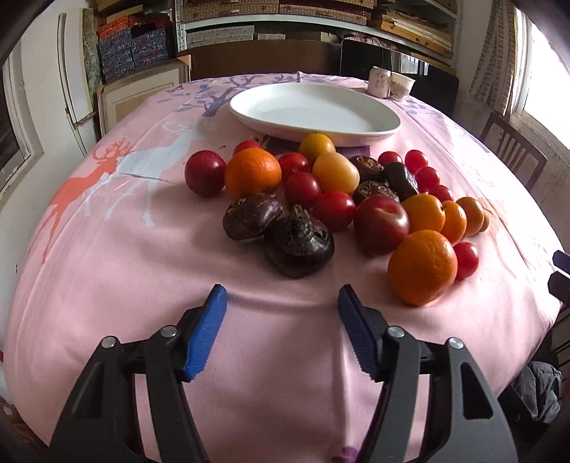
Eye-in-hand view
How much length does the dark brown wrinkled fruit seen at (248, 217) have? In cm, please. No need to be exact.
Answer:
4 cm
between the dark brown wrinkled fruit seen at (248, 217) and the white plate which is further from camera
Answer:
the white plate
